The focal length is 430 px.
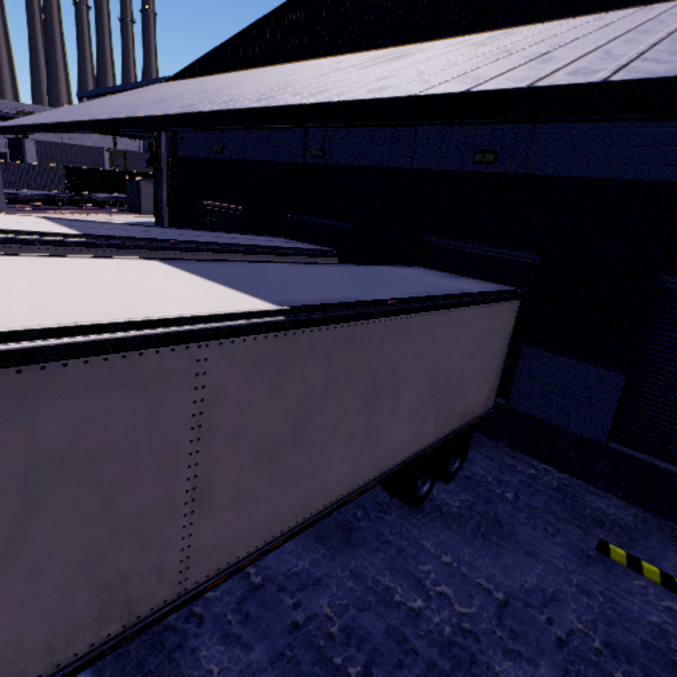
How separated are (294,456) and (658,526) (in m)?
8.11

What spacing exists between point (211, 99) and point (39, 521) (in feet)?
20.8

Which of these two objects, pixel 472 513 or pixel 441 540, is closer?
pixel 441 540

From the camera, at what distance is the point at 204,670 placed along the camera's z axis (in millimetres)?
4941

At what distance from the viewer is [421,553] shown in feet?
23.2

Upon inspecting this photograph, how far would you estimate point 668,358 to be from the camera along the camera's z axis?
26.0 ft

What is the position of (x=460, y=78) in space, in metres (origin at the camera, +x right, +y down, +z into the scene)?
(1.12, -2.42, 3.85)

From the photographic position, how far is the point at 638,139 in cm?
731

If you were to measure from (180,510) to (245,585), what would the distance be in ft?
9.68

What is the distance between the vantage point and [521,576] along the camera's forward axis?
693 cm

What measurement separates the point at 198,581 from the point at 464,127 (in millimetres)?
9505

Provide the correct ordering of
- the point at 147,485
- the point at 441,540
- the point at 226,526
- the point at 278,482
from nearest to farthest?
the point at 147,485 → the point at 226,526 → the point at 278,482 → the point at 441,540

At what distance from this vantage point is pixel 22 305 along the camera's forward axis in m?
2.92

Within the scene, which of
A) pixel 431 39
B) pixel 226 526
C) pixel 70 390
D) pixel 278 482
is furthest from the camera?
pixel 431 39

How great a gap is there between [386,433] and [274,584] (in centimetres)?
259

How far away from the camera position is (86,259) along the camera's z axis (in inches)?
192

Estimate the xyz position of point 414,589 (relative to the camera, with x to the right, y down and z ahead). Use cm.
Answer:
(109, 360, 640)

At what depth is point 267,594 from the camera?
5.95m

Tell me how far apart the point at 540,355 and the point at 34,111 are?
6392 cm

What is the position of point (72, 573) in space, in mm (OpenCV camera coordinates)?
(-1934, 1698, 3170)

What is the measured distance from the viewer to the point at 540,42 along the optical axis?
16.5ft

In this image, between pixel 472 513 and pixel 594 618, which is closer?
pixel 594 618

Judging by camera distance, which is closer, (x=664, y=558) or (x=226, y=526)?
(x=226, y=526)
